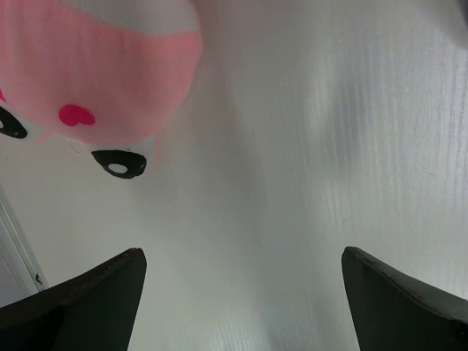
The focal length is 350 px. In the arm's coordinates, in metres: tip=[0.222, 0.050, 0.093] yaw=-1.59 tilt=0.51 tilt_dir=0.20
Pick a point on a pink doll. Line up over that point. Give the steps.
Pink doll: pixel (67, 71)
Where the gripper would land: (258, 198)
Gap right in the picture ~ -0.065 m
Gap up in the picture ~ 0.077 m
Picture right, in the arm's axes = (cos(yaw), sin(yaw)) = (cos(-1.59), sin(-1.59)) = (-0.019, -1.000)
Picture up, in the arm's axes = (-sin(yaw), cos(yaw)) = (1.000, -0.019)
Move = gap right * picture right + gap up * picture up = -0.065 * (-0.019, -1.000) + 0.077 * (1.000, -0.019) = (0.078, 0.064) m
New position = tip + move = (0.222, 0.050) + (0.078, 0.064) = (0.300, 0.114) m
Distance to move = sqrt(0.078**2 + 0.064**2) = 0.101 m
Lined up before the move (within 0.02 m)? 0.101 >= 0.02, so no
